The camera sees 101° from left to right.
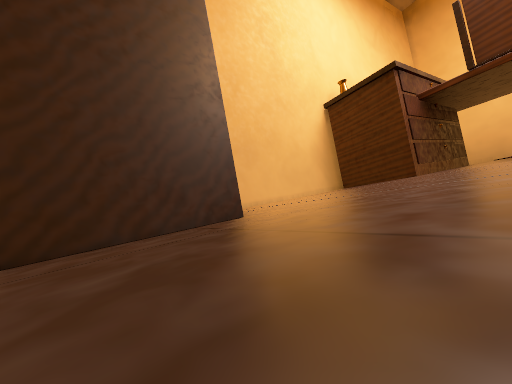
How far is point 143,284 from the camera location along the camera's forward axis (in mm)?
113

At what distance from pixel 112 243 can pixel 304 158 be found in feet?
6.570

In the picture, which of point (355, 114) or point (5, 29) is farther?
point (355, 114)

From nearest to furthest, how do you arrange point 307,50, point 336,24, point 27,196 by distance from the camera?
point 27,196
point 307,50
point 336,24

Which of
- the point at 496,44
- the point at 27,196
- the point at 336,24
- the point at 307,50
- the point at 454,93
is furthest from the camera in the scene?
the point at 336,24

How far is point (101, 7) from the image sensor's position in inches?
17.00

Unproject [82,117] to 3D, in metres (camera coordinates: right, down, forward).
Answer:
(-0.319, -0.137, 0.391)

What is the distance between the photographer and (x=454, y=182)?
0.413 metres

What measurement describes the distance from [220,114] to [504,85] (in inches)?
118.51

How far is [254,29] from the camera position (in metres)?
2.073

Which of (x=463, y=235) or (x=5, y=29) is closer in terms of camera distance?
(x=463, y=235)

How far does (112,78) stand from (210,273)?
49.0 cm

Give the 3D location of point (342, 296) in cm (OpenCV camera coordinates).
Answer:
(2.6, 3.1, 6.3)

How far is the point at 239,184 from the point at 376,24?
12.347 ft

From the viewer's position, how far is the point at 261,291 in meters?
0.077

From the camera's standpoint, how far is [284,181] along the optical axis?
2.011 metres

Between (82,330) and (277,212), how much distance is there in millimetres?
425

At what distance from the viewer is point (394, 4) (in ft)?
12.685

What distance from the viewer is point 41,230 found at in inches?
13.51

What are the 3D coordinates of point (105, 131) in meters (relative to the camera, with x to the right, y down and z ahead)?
(-0.287, -0.115, 0.407)

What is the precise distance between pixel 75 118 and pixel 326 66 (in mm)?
2870

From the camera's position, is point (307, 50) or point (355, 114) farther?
point (307, 50)

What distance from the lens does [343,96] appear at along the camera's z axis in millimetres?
2238
